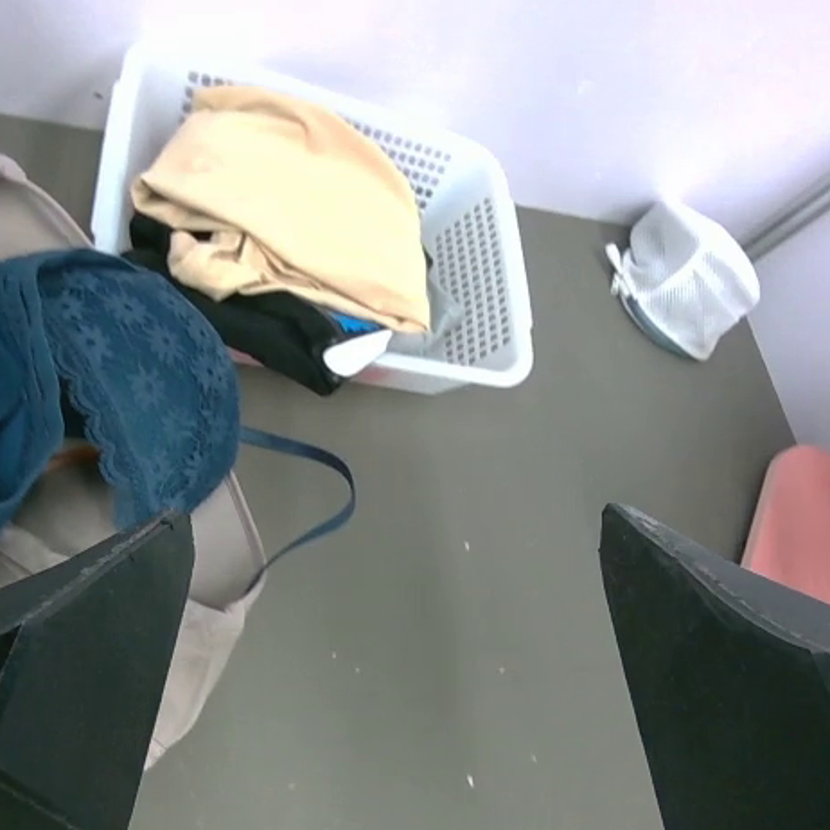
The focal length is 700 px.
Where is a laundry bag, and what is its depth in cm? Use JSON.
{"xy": [685, 282], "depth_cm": 79.0}
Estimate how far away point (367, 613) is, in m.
0.555
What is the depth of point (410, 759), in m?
0.524
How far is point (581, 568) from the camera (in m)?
0.659
